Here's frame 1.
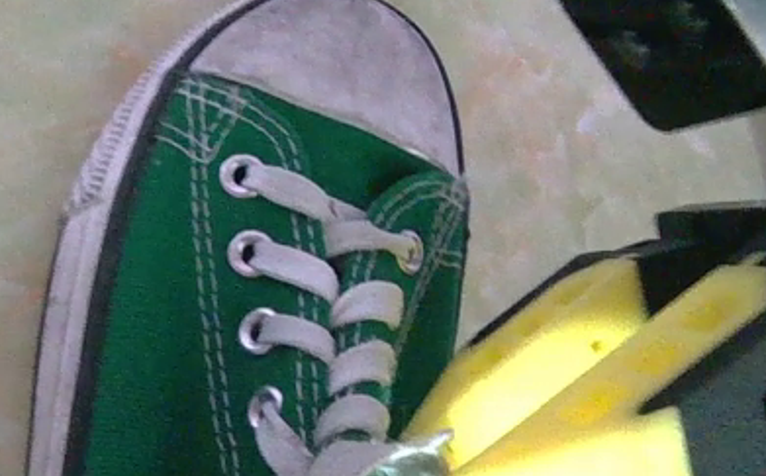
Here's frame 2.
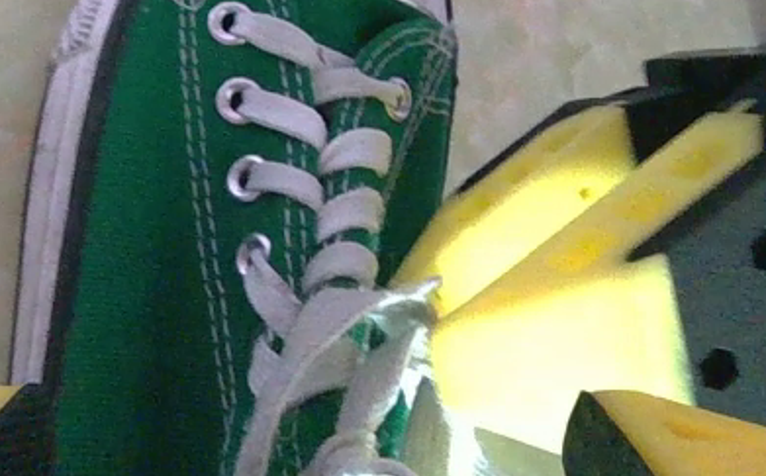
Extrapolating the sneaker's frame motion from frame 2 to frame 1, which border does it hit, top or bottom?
bottom

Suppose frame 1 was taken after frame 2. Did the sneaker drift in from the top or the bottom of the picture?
the top

